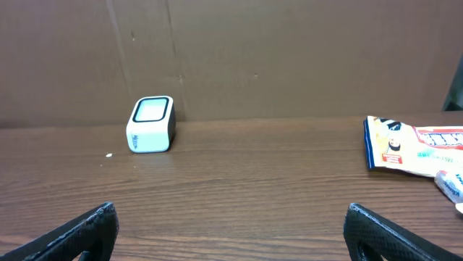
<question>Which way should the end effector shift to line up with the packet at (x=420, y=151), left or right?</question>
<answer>Right</answer>
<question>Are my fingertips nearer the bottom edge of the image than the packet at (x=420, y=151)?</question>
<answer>Yes</answer>
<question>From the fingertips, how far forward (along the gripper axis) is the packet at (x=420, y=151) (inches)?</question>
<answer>~10.1 inches</answer>
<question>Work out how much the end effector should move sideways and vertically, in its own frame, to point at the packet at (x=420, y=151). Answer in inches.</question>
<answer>Right by 12.1 inches, down by 4.6 inches</answer>
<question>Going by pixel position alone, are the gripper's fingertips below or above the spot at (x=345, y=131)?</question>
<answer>Below</answer>
